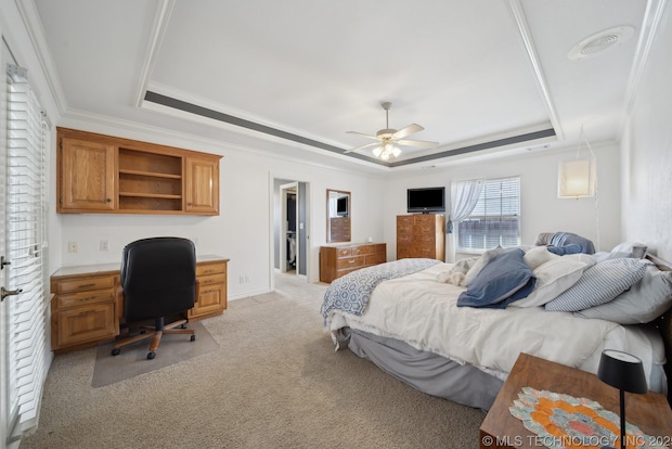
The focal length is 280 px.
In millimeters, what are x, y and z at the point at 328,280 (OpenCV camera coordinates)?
(-145, 1117, 5537)

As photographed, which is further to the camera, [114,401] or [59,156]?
[59,156]

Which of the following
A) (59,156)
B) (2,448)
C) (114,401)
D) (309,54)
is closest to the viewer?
(2,448)

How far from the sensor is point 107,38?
1.86m

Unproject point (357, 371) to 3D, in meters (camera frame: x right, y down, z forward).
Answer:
(0.17, 1.21, 2.29)

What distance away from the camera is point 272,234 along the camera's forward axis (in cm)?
483

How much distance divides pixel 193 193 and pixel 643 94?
468 centimetres

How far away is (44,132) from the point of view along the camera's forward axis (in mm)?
2364

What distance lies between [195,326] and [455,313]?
9.37ft

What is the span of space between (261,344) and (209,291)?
3.71 feet

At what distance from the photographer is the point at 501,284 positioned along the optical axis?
1814 millimetres

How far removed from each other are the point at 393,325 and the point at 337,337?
2.41 ft

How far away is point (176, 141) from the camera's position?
371 cm

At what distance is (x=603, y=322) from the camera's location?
1495 mm

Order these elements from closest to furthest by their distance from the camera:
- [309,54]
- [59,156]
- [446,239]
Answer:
1. [309,54]
2. [59,156]
3. [446,239]

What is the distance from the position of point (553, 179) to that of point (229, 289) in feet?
18.6

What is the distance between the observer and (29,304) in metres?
1.68

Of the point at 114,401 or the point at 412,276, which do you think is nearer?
the point at 114,401

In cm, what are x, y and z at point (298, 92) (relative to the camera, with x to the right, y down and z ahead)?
(-42, -146, 304)

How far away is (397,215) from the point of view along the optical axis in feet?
21.8

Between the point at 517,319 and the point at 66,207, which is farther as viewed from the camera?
the point at 66,207

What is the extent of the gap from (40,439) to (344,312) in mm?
2029

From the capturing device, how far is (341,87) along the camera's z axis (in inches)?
114
